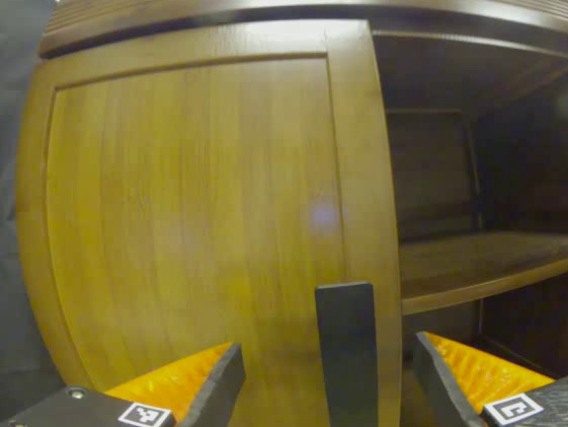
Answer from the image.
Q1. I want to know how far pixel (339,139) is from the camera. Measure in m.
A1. 0.202 m

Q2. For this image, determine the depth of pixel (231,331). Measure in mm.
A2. 202 mm

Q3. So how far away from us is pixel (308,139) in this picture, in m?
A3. 0.202 m

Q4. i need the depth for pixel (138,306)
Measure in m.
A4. 0.200 m

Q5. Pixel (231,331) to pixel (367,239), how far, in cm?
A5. 11.3 cm

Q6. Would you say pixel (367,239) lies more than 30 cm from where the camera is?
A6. No

